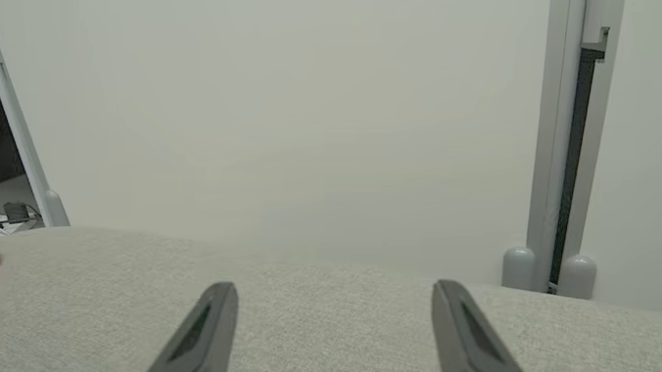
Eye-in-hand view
Estimate the distance between the camera and the spot at x=625, y=257. Report lengths in mm. Just the number.
Answer:
562
how far is it the spot at x=458, y=263 to the spot at x=365, y=342
Report lengths in mm. Just the number.
Answer:
437
How far does the spot at x=503, y=63 lie from the point of view of this shot? Report lengths in mm. Just the number.
Answer:
562
Camera-to-spot at x=639, y=216 range? Report lengths in mm. Just the number.
Answer:
542
Let me know whether the spot at x=276, y=76 is farther from the camera than 400 millimetres.
Answer:
Yes
What's the depth of the spot at x=365, y=342 in this frame? Report lengths in mm. Just the number.
Answer:
257
